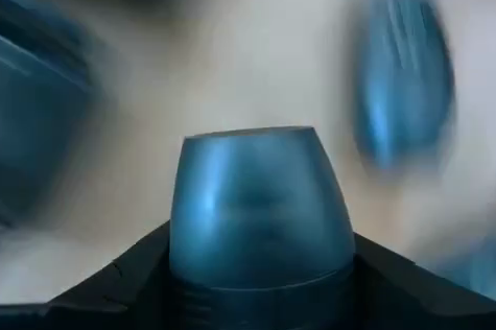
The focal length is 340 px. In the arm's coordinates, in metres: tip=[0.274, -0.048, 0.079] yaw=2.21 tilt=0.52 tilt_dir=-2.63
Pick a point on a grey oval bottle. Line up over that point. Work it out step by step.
Grey oval bottle: at (259, 220)
Where the gripper would land: (253, 235)
Error right in the picture ~ -0.005 m
Error up in the picture ~ 0.003 m
Picture right, in the arm's axes = (cos(yaw), sin(yaw)) = (cos(2.21), sin(2.21)) = (-0.597, 0.803)
Picture up, in the arm's axes = (-sin(yaw), cos(yaw)) = (-0.803, -0.597)
Move = error right * picture right + error up * picture up = -0.005 * (-0.597, 0.803) + 0.003 * (-0.803, -0.597) = (0.001, -0.006) m
Target = tip + move = (0.274, -0.048) + (0.001, -0.006) = (0.275, -0.054) m
Distance to move = sqrt(0.001**2 + (-0.006)**2) = 0.006 m
Lined up to begin with (within 0.02 m)? 0.006 < 0.02, so yes
